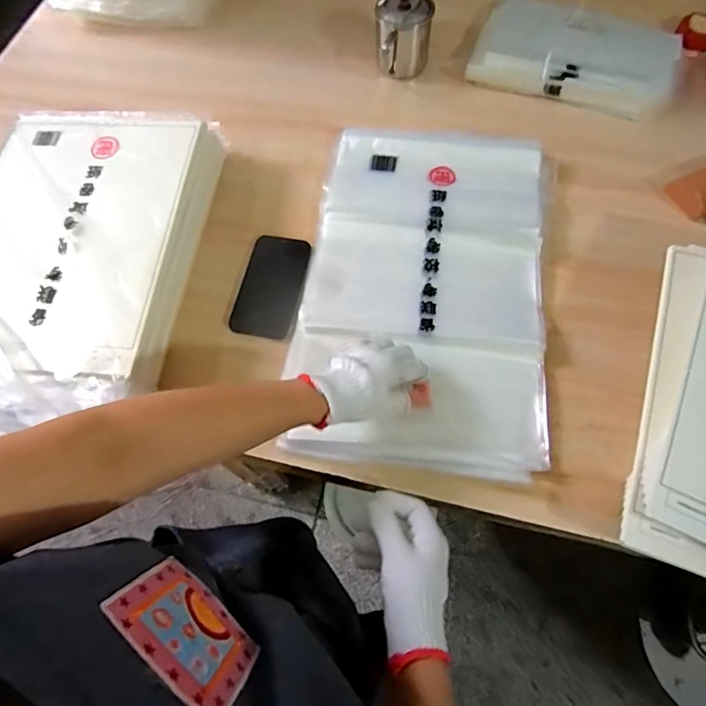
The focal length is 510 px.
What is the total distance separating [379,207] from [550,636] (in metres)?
1.07

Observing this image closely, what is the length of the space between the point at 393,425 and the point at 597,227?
1.338 feet

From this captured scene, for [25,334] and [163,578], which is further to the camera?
[25,334]

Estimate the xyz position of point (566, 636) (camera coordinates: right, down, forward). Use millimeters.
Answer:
(495, 656, 1172)

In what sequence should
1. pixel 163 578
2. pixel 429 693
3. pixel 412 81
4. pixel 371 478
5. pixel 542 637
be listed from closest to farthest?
pixel 163 578 → pixel 429 693 → pixel 371 478 → pixel 412 81 → pixel 542 637

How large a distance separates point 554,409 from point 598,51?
1.907 ft

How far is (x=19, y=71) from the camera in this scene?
35.81 inches

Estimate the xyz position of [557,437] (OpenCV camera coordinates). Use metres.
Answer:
(0.233, 0.097, 0.577)

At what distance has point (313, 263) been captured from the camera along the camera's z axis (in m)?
0.68

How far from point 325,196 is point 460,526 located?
3.080ft

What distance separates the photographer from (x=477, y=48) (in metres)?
0.81

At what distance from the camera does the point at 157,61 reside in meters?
0.89

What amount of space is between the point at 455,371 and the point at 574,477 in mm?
173

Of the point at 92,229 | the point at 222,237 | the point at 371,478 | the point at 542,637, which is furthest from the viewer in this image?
the point at 542,637

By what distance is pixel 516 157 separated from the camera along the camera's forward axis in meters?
0.71

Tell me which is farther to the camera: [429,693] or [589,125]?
[589,125]

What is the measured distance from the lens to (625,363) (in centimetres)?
59.8

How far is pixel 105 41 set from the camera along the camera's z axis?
91.9 centimetres

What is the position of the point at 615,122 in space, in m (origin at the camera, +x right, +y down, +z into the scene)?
(0.392, -0.346, 0.757)

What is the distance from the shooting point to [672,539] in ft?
1.57

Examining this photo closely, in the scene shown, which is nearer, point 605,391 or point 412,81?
point 605,391

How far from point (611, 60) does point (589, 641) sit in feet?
3.90

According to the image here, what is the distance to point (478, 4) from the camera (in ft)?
2.93
